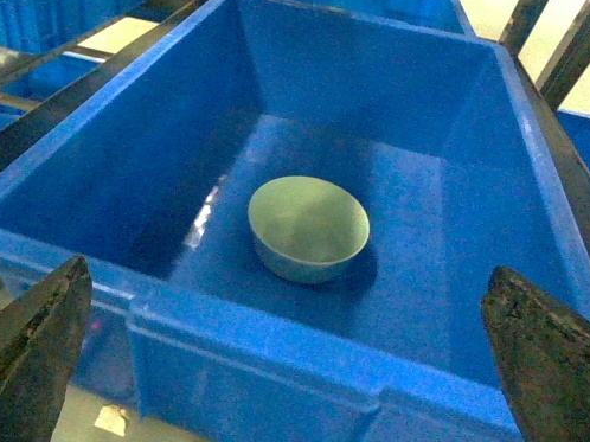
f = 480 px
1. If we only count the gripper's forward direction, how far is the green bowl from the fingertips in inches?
13.6 inches
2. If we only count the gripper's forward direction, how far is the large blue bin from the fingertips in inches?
2.4 inches
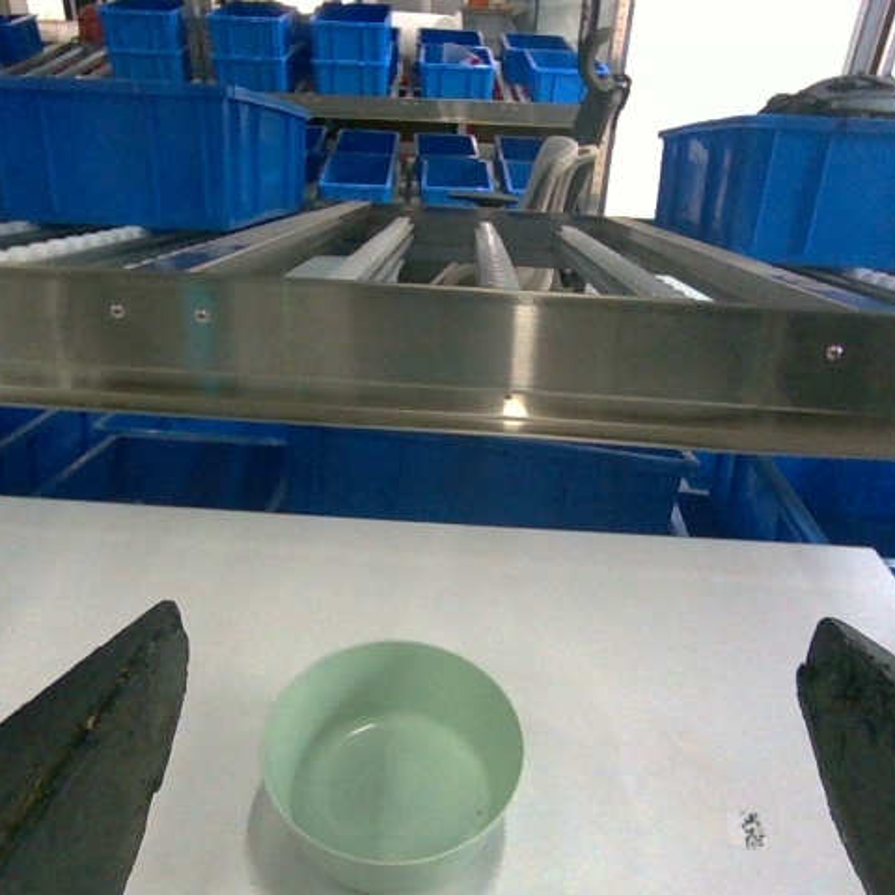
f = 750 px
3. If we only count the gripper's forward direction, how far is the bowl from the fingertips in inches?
7.1 inches
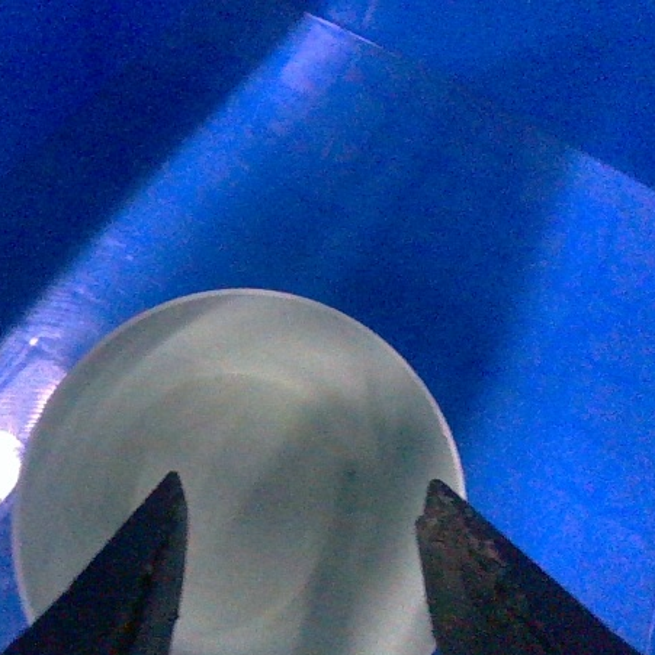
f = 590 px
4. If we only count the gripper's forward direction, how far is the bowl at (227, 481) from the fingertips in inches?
2.8 inches
